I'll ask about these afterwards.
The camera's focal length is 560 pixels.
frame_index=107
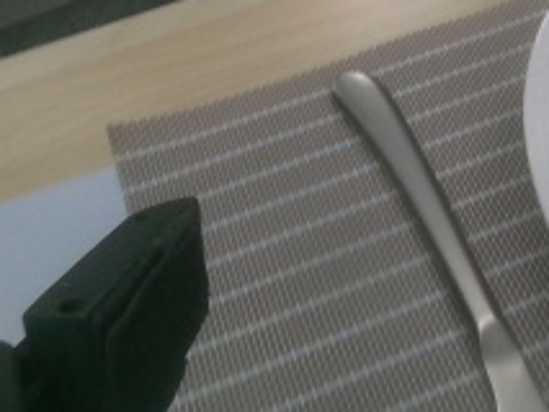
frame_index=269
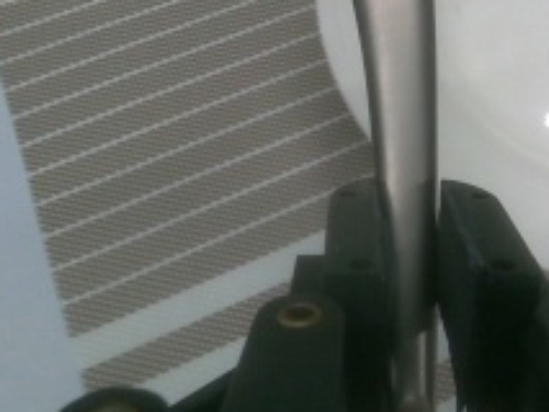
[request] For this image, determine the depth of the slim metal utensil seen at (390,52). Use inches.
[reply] 3.6 inches
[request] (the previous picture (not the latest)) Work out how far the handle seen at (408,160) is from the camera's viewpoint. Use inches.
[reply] 7.2 inches
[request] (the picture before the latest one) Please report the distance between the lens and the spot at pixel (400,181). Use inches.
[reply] 7.2 inches
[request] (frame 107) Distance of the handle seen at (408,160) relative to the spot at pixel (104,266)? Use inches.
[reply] 5.0 inches
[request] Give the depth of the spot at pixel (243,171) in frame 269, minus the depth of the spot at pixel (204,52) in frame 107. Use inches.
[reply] -2.0 inches
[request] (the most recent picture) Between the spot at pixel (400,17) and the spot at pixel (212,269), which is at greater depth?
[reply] The spot at pixel (212,269)
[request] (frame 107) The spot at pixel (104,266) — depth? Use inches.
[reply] 3.1 inches
